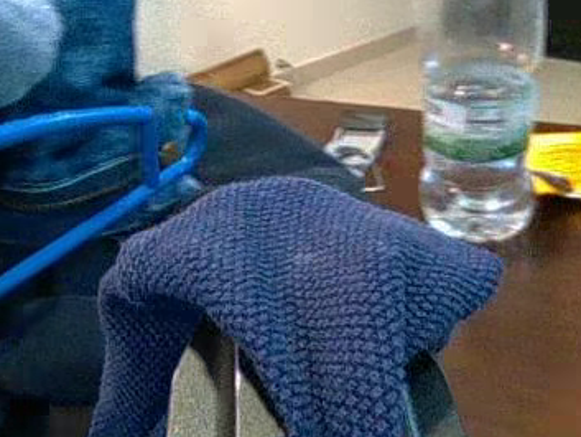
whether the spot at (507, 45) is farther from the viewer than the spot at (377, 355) yep
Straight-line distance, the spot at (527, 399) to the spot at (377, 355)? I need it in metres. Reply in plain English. Straight-line distance, the spot at (527, 399) to the spot at (377, 355): 0.274 metres.
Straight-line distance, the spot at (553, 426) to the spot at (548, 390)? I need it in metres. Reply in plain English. From the spot at (553, 426) to the spot at (548, 390) it is 0.021 metres.
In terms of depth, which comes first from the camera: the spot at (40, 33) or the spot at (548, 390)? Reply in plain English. When the spot at (40, 33) and the spot at (548, 390) are compared by distance to the camera, the closer is the spot at (40, 33).
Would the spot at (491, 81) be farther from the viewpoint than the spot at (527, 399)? yep
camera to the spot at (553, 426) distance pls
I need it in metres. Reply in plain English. From the lens, the spot at (553, 426) is about 0.307 metres away.
